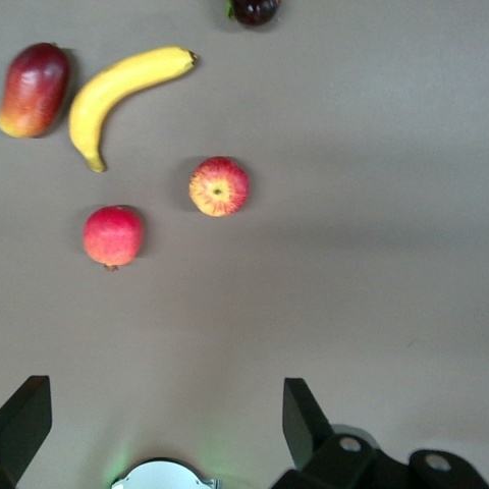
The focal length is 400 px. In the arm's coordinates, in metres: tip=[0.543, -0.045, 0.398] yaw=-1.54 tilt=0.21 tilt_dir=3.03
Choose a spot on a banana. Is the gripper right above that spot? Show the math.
Banana: pixel (144, 70)
Going straight down, the gripper lands at: (192, 207)
Gap right in the picture: about -0.054 m
Gap up in the picture: about 0.172 m
Picture right, in the arm's axes = (cos(yaw), sin(yaw)) = (cos(-1.54), sin(-1.54)) = (0.031, -1.000)
Picture up, in the arm's axes = (-sin(yaw), cos(yaw)) = (1.000, 0.031)
Move = gap right * picture right + gap up * picture up = -0.054 * (0.031, -1.000) + 0.172 * (1.000, 0.031) = (0.170, 0.059) m
Goal = tip + move = (0.543, -0.045) + (0.170, 0.059) = (0.713, 0.014) m
Distance to move = sqrt(0.170^2 + 0.059^2) = 0.180 m
Lined up (within 0.02 m)? 0.180 >= 0.02, so no
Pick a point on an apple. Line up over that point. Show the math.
Apple: pixel (219, 187)
Going straight down, the gripper lands at: (192, 207)
Gap right in the picture: about 0.034 m
Gap up in the picture: about 0.036 m
Picture right, in the arm's axes = (cos(yaw), sin(yaw)) = (cos(-1.54), sin(-1.54)) = (0.031, -1.000)
Picture up, in the arm's axes = (-sin(yaw), cos(yaw)) = (1.000, 0.031)
Move = gap right * picture right + gap up * picture up = 0.034 * (0.031, -1.000) + 0.036 * (1.000, 0.031) = (0.037, -0.033) m
Goal = tip + move = (0.543, -0.045) + (0.037, -0.033) = (0.580, -0.078) m
Distance to move = sqrt(0.037^2 + (-0.033)^2) = 0.050 m
Already lined up (within 0.02 m)? 0.050 >= 0.02, so no
